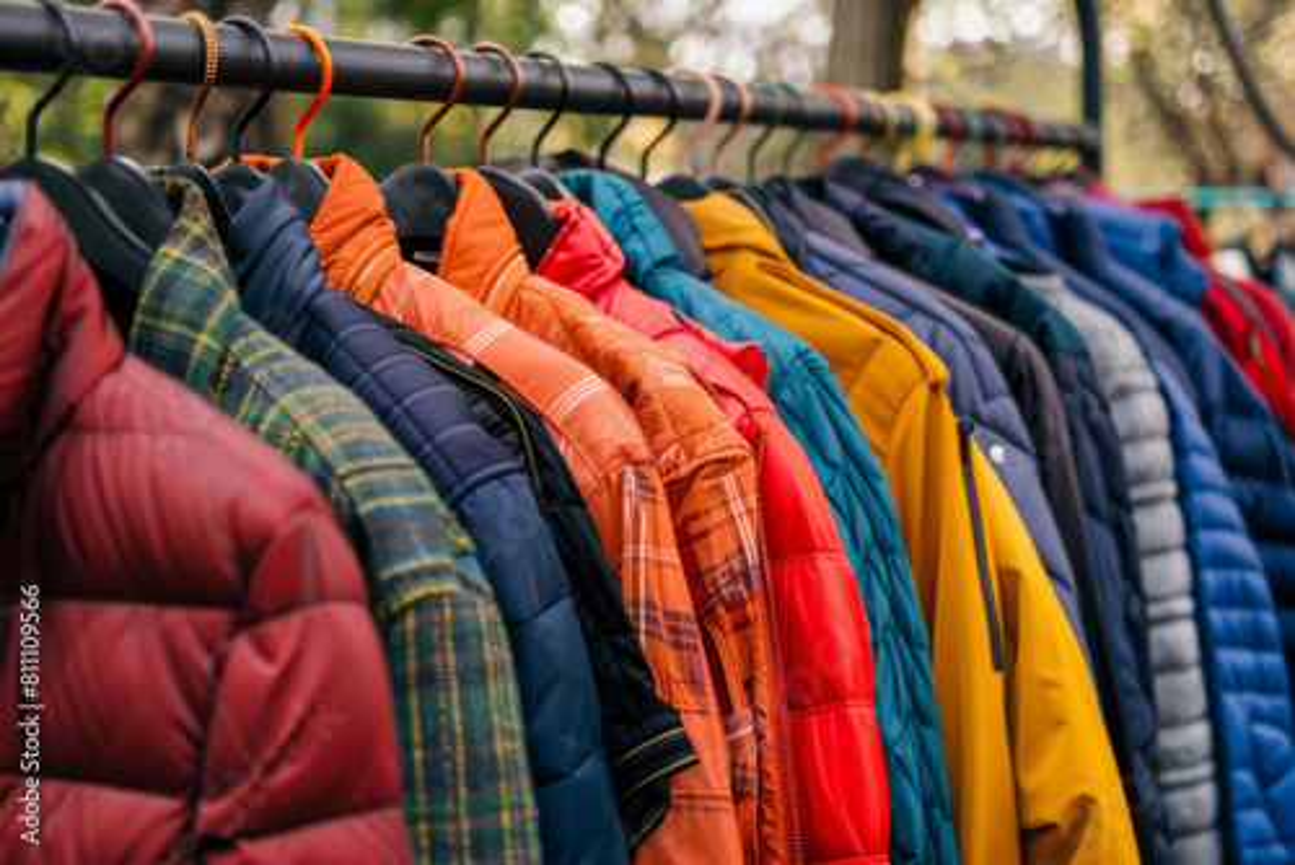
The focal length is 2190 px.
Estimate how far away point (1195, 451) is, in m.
2.07
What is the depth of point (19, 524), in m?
1.31
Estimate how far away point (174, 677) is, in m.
1.26
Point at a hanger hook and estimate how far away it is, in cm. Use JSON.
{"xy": [205, 78], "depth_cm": 158.5}
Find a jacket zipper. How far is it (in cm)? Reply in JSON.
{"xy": [980, 542], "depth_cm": 178.7}
